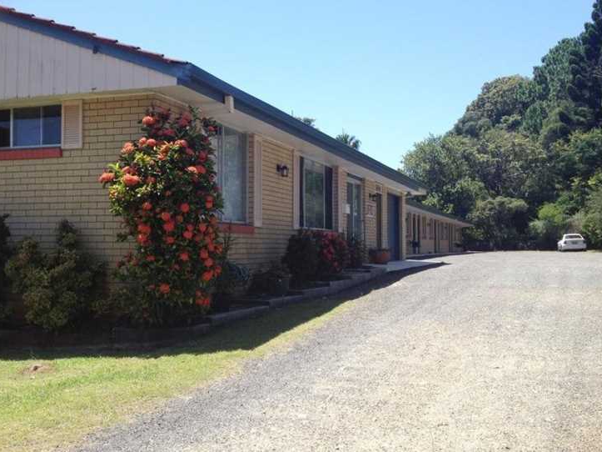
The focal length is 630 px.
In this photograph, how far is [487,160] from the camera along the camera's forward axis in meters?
59.3

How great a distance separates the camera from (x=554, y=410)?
5.14m

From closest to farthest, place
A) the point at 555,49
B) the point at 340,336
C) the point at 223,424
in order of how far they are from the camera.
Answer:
the point at 223,424 → the point at 340,336 → the point at 555,49

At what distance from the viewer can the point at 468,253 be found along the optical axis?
39.6 m

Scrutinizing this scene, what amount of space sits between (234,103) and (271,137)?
105 inches

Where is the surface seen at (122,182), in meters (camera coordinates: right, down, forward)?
(-2.22, -0.55, 7.85)

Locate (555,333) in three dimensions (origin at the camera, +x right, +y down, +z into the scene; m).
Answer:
(3.25, 1.36, 8.02)

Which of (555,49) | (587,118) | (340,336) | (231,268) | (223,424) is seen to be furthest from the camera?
(555,49)

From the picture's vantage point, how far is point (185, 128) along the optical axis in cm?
840

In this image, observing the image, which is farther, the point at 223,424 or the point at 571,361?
the point at 571,361

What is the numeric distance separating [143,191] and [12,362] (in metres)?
2.61

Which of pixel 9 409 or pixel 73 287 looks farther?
pixel 73 287

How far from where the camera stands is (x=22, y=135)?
981 centimetres

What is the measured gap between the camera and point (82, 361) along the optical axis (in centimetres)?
743

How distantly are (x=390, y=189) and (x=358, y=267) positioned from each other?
7538 mm

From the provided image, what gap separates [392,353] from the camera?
7111mm

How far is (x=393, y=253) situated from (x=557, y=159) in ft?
123

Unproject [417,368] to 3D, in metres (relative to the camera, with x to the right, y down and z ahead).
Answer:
(1.20, 1.47, 6.50)

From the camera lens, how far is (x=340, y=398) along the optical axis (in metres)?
5.53

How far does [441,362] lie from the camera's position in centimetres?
671

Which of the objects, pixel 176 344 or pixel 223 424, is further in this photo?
pixel 176 344

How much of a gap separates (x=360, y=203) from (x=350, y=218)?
124cm

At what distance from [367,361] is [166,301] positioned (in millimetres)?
2842
